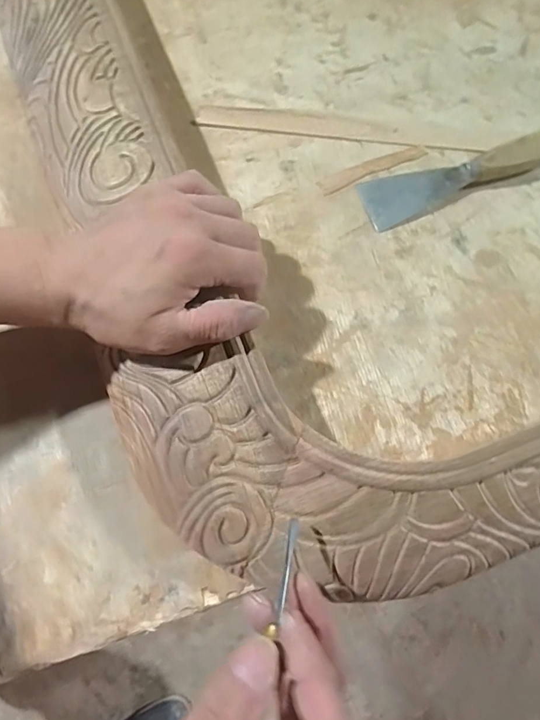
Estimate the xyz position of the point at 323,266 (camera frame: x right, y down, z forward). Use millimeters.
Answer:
(40, -70, 355)

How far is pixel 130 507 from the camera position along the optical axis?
290 millimetres

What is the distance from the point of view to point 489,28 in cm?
45.4

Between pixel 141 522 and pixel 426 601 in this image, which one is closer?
pixel 141 522

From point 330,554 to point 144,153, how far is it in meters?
0.291

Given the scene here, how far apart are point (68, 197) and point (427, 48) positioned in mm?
352

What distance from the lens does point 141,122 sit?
0.343 meters

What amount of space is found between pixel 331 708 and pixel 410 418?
18.1 cm

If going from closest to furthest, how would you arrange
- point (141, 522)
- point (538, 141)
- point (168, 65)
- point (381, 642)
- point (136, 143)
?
point (141, 522)
point (136, 143)
point (538, 141)
point (168, 65)
point (381, 642)

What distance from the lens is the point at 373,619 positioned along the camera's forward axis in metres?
1.028

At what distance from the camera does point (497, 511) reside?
26.4 cm

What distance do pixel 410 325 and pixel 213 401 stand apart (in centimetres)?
15.8

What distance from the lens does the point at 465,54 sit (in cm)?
44.2

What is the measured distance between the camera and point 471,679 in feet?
3.303

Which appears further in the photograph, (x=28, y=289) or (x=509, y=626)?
(x=509, y=626)

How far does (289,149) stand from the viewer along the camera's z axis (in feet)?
1.286

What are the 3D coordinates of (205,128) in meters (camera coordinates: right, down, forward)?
(-0.054, -0.191, 0.395)

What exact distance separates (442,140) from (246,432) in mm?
307

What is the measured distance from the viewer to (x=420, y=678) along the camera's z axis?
3.291ft

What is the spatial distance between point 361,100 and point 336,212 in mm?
118

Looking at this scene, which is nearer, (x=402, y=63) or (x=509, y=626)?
(x=402, y=63)

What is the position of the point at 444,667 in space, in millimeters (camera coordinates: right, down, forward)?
(385, 680, 1010)

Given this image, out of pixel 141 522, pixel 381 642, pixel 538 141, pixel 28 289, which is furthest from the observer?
pixel 381 642
